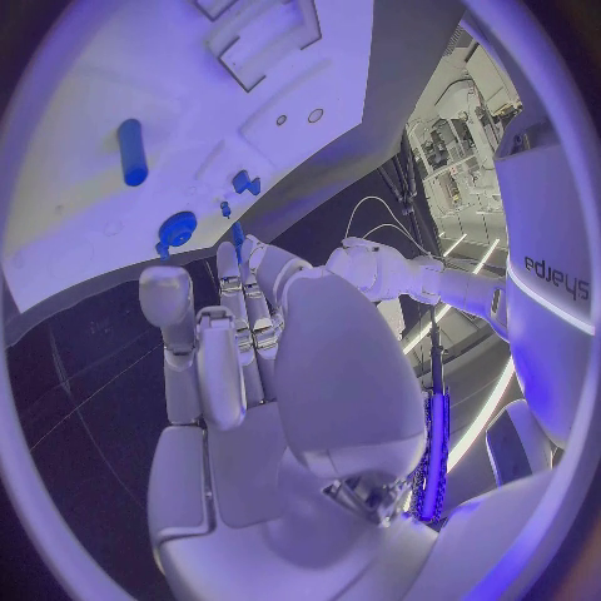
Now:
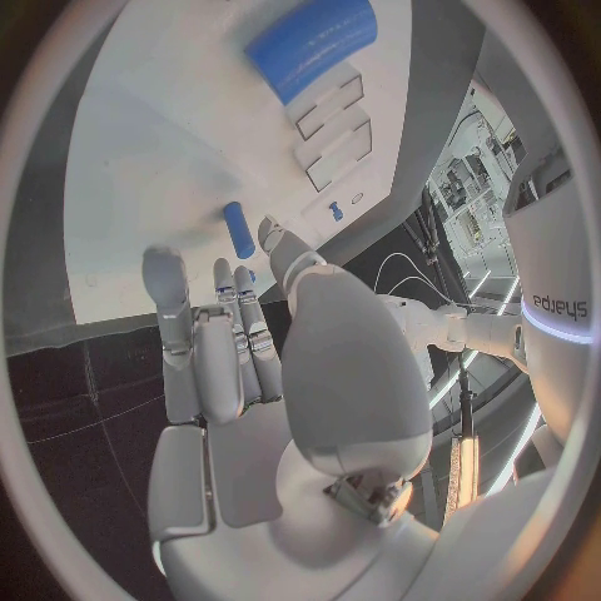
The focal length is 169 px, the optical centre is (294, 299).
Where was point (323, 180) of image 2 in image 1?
[252, 74]
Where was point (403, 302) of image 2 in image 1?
[376, 247]
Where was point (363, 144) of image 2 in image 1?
[306, 25]
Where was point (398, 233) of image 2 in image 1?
[374, 178]
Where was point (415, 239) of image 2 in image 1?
[391, 187]
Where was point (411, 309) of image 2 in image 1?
[384, 256]
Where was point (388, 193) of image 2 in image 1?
[359, 122]
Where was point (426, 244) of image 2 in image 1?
[402, 193]
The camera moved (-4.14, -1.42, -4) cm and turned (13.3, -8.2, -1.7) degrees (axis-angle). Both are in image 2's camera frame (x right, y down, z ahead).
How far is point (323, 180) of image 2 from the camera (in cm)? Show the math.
Same point in image 1: (252, 74)
Lens distortion: too large to triangulate
Depth by eye ~ 14.7 cm
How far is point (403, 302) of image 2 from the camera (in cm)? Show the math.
Same point in image 1: (376, 247)
Lens distortion: too large to triangulate
Depth by eye ~ 33.7 cm
